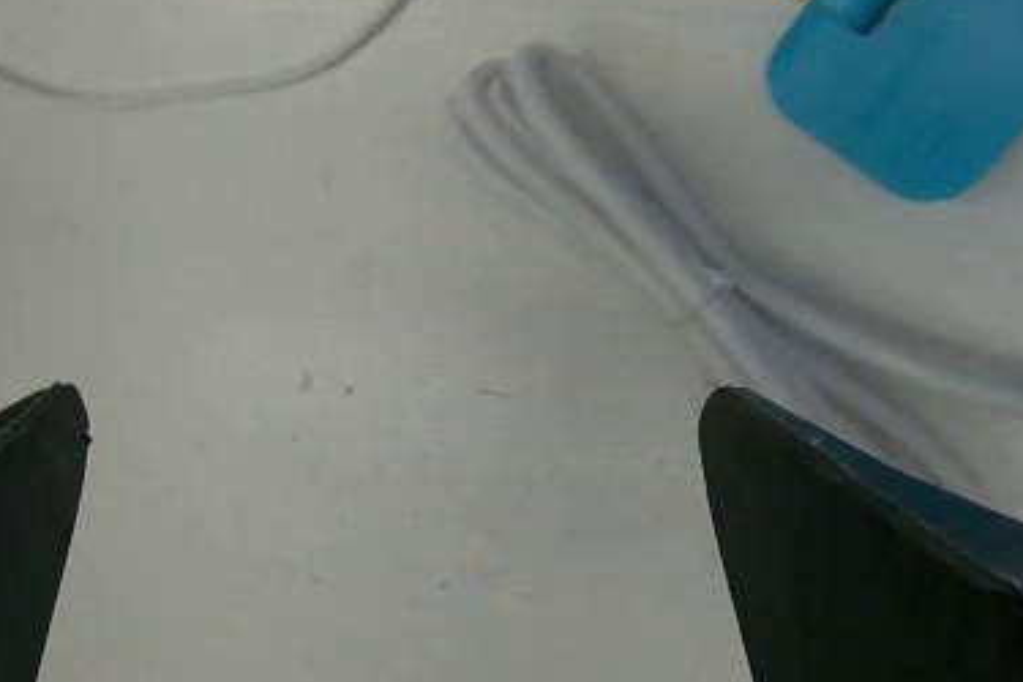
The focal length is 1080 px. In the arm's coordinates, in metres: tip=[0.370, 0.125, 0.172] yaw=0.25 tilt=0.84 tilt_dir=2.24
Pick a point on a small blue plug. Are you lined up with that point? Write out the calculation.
Small blue plug: at (958, 15)
Where the gripper would land if lowered vertically: (643, 280)
Error right in the image ≈ 0.073 m
Error up in the image ≈ 0.066 m
Image right, in the arm's axes = (cos(yaw), sin(yaw)) = (cos(0.25), sin(0.25)) = (0.969, 0.247)
Image up, in the arm's axes = (-sin(yaw), cos(yaw)) = (-0.247, 0.969)
Move = error right · image right + error up · image up = 0.073 · (0.969, 0.247) + 0.066 · (-0.247, 0.969) = (0.054, 0.082) m
Target = tip + move = (0.370, 0.125) + (0.054, 0.082) = (0.424, 0.207) m
Length of the move = √(0.054² + 0.082²) = 0.098 m
Lined up (within 0.02 m)? 0.098 ≥ 0.02, so no
